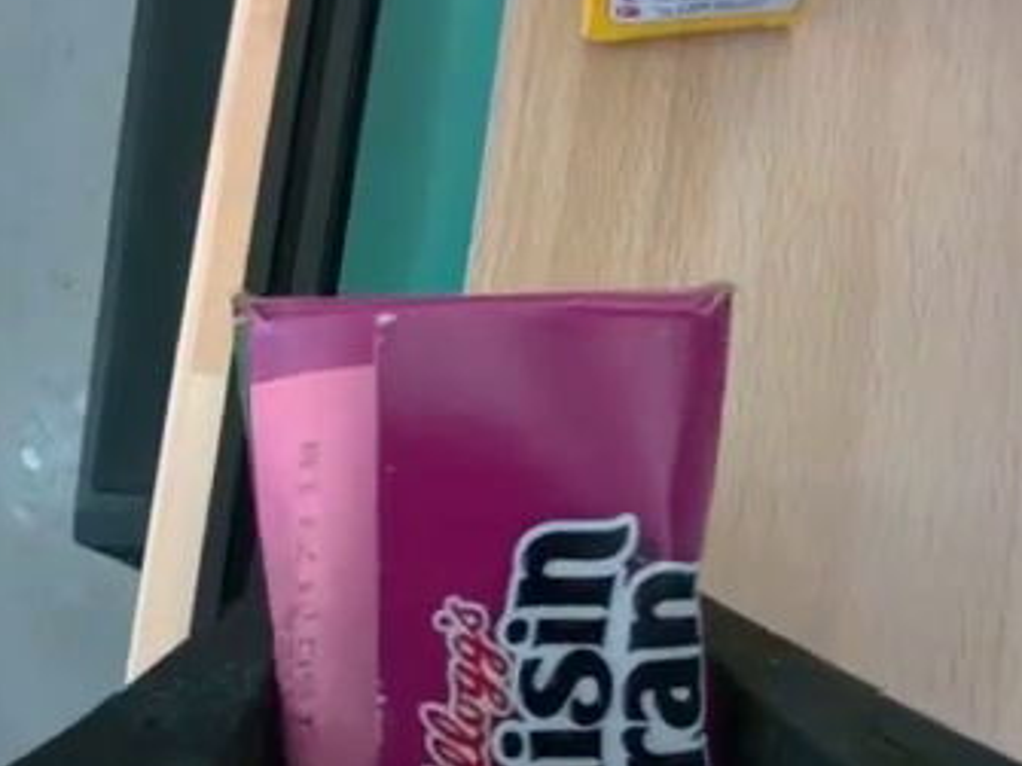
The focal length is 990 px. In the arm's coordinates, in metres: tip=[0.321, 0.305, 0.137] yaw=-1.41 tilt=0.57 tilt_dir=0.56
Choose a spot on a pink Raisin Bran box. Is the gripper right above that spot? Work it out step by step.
Pink Raisin Bran box: pixel (483, 428)
Where the gripper would land: (472, 608)
Offset right in the image ≈ 0.007 m
Offset up in the image ≈ 0.013 m
Image right, in the arm's axes = (cos(yaw), sin(yaw)) = (cos(-1.41), sin(-1.41)) = (0.160, -0.987)
Image up, in the arm's axes = (-sin(yaw), cos(yaw)) = (0.987, 0.160)
Move = offset right × image right + offset up × image up = 0.007 × (0.160, -0.987) + 0.013 × (0.987, 0.160) = (0.014, -0.005) m
Goal = tip + move = (0.321, 0.305) + (0.014, -0.005) = (0.335, 0.300) m
Length of the move = √(0.014² + (-0.005)²) = 0.015 m
Lined up (within 0.02 m)? 0.015 < 0.02, so yes
